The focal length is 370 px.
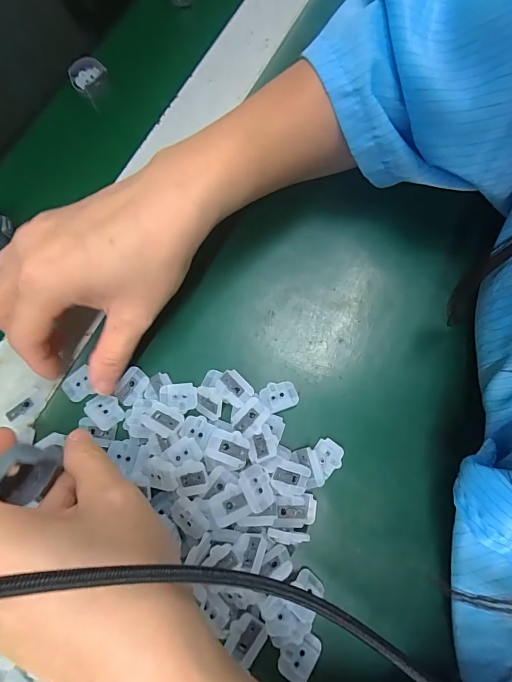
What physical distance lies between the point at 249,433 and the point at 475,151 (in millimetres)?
191

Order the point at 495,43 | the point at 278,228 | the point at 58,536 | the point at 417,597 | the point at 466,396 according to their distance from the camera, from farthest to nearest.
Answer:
the point at 278,228, the point at 466,396, the point at 417,597, the point at 495,43, the point at 58,536

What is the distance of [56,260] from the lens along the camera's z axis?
0.551 feet

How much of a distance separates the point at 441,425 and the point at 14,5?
147.9 cm

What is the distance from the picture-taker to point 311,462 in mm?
209

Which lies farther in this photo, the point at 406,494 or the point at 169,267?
the point at 406,494

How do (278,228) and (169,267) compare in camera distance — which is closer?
(169,267)

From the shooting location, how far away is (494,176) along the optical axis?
19.8 centimetres

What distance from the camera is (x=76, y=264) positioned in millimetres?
170

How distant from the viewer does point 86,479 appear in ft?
0.53

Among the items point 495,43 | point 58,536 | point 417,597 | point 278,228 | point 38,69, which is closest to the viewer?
point 58,536

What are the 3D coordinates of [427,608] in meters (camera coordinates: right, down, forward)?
(0.091, 0.141, 0.198)

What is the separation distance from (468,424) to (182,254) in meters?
0.19

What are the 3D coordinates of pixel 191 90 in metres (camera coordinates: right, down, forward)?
(-0.051, -0.197, 0.292)

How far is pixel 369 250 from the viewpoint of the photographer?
26.2 cm

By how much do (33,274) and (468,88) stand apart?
223 mm

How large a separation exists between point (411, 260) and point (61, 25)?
133.5 centimetres

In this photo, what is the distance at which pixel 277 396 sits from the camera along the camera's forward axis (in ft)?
0.73

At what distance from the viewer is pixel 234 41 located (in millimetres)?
303

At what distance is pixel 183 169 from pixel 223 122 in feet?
0.13

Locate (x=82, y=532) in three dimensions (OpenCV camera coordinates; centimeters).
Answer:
(-6.3, 6.9, 13.8)

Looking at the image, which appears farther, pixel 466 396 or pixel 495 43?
pixel 466 396

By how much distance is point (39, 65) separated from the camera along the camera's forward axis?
1177 millimetres
